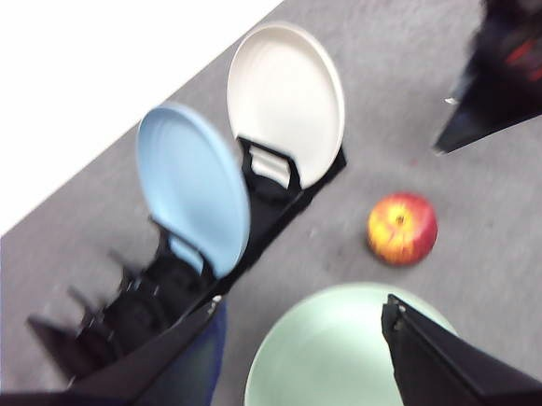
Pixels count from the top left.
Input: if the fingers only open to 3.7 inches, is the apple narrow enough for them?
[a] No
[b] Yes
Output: b
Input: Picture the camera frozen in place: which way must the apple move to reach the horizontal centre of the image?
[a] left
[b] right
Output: a
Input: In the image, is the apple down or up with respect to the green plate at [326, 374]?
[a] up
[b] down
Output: a
